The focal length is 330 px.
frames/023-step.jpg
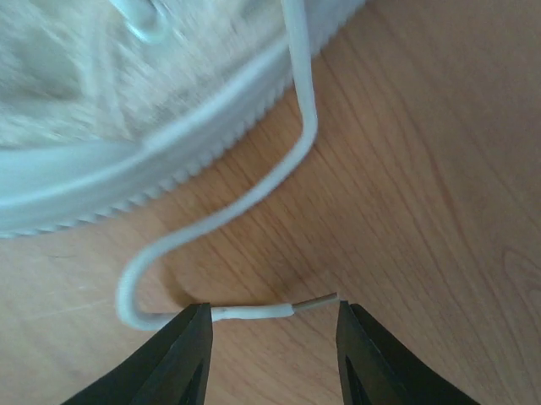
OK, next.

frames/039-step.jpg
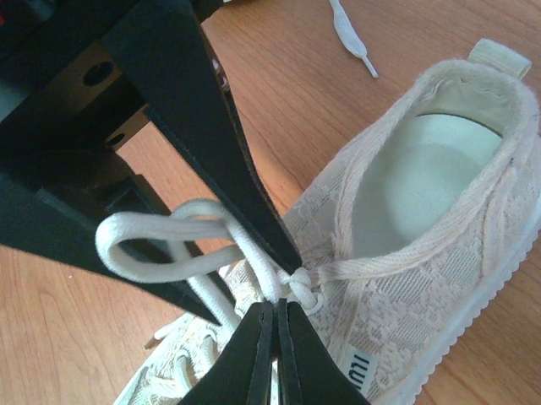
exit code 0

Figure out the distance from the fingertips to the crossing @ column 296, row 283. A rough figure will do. 15 millimeters.
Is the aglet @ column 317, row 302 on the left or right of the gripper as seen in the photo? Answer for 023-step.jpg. Right.
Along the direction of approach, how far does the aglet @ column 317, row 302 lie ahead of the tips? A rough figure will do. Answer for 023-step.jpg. 40 millimeters.
